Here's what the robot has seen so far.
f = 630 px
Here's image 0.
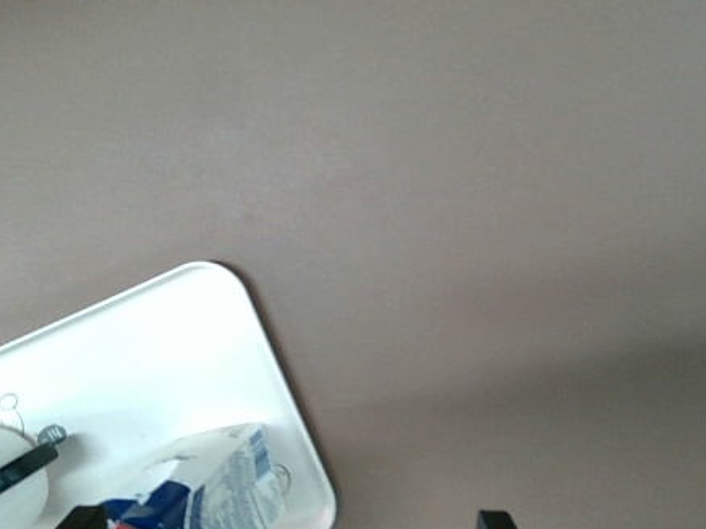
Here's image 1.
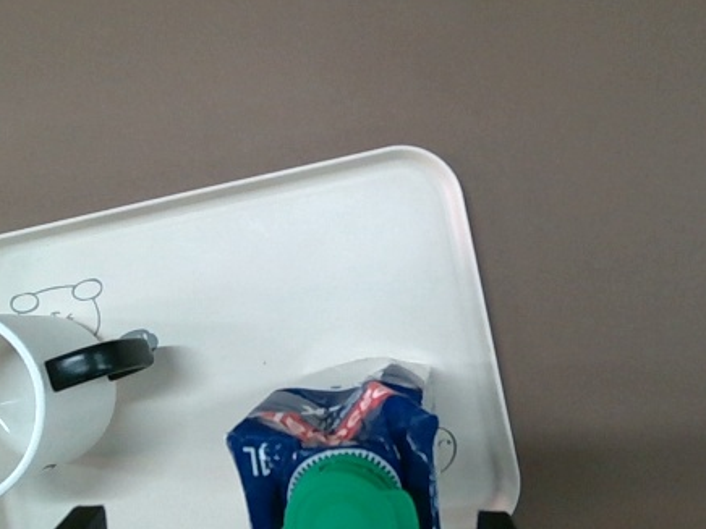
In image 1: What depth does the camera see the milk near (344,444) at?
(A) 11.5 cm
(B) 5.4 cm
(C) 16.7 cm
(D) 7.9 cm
C

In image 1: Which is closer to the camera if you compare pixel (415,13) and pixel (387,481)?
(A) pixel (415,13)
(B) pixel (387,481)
B

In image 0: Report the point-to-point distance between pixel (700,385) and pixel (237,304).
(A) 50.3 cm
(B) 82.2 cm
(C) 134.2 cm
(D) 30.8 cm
D

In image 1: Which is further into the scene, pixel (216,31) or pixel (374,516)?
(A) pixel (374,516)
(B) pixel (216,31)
B

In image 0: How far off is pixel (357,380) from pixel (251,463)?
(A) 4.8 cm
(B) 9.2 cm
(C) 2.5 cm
B

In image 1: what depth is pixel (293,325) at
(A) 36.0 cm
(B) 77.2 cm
A

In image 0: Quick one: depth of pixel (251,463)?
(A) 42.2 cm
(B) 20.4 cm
A

